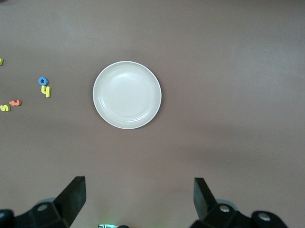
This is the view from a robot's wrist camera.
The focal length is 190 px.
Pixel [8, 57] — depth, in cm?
54.0cm

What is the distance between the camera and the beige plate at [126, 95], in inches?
21.8in

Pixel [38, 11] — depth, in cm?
51.2cm

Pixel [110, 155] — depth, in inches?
23.9in

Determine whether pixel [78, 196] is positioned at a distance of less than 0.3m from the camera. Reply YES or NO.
YES

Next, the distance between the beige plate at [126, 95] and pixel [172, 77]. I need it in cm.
14.6cm

